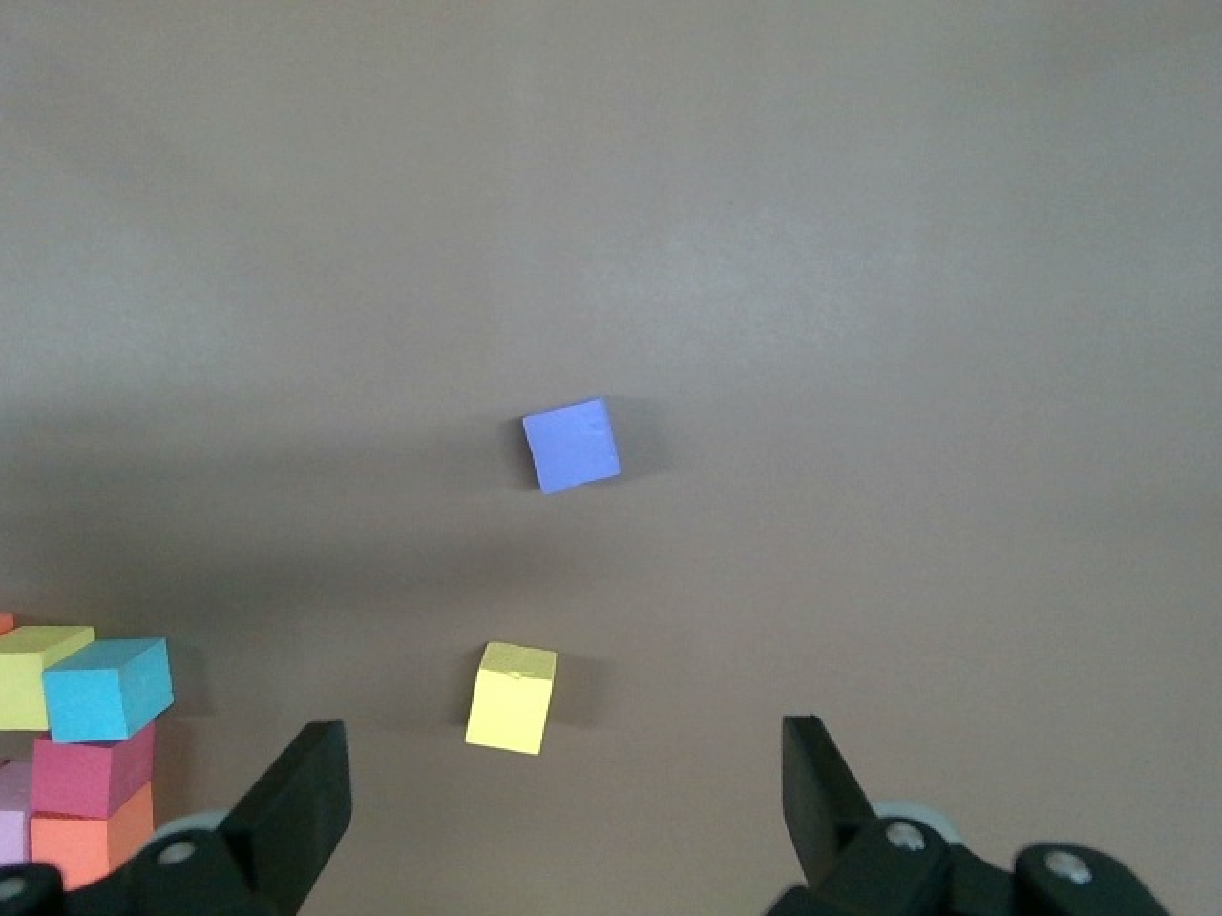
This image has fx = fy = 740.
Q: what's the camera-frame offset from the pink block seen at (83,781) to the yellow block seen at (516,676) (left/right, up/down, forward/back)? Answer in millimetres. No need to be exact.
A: 340 mm to the right, 85 mm up and 4 mm back.
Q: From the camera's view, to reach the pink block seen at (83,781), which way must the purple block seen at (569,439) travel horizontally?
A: Left.
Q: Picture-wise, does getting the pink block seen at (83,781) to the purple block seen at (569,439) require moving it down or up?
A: Up.
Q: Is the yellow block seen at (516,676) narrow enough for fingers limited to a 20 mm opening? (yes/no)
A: No.
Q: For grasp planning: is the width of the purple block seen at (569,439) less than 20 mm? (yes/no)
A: No.
